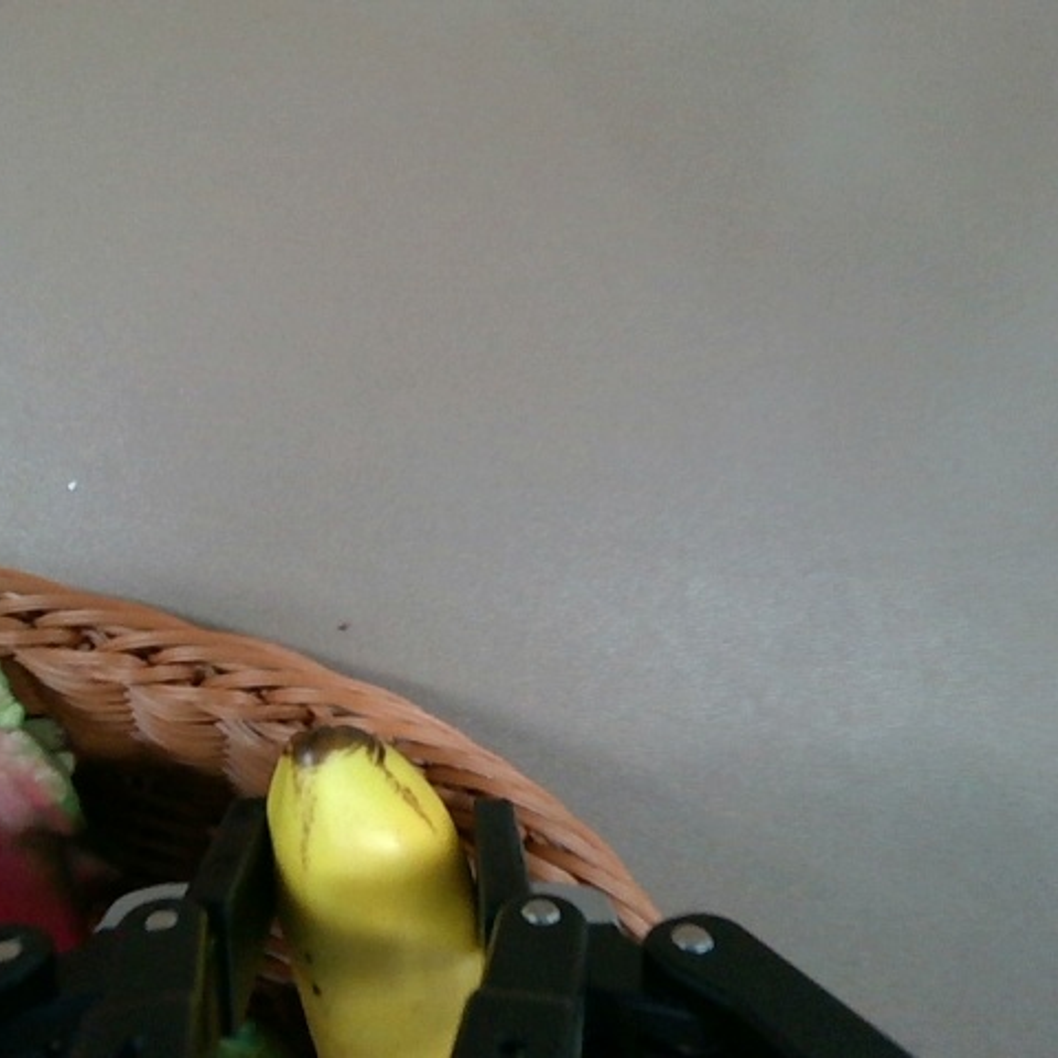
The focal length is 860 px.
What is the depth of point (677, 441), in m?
0.243
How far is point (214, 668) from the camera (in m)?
0.154
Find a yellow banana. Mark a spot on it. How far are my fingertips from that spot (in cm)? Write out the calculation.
Where the fingertips would meet: pixel (372, 843), depth ≈ 16.4 cm
Yellow banana: pixel (373, 882), depth ≈ 12.9 cm
Ahead = object depth - fingertip depth = 12.9 - 16.4 = -3.5 cm
Right of the fingertips ≈ 0.2 cm
Down from the fingertips ≈ -0.7 cm
Straight-line distance = sqrt(ahead^2 + right^2 + down^2) = sqrt((-3.5)^2 + 0.2^2 + (-0.7)^2) = 3.6 cm
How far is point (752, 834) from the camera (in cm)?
23.0
